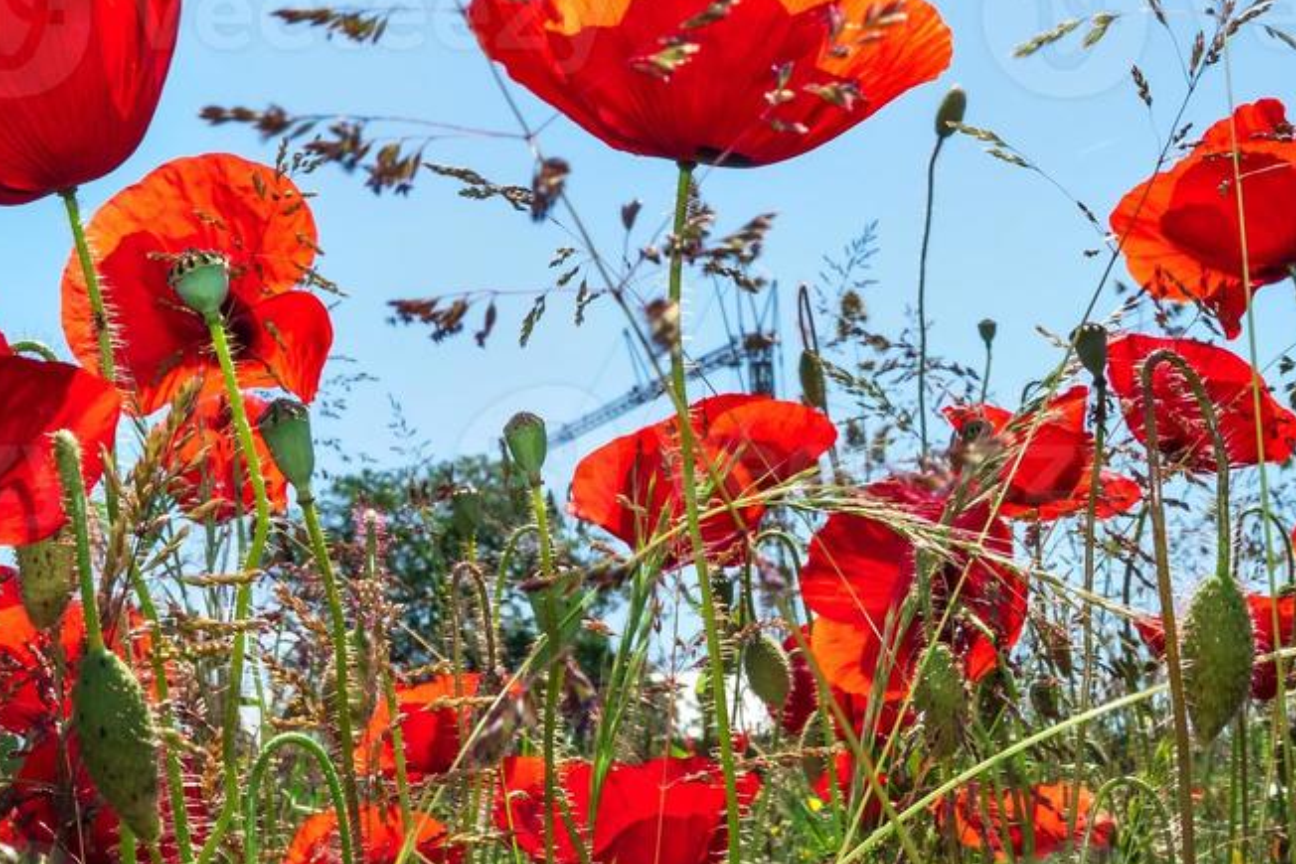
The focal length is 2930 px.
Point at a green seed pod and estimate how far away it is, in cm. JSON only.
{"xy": [118, 739], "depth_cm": 34.2}
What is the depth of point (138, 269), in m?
0.52
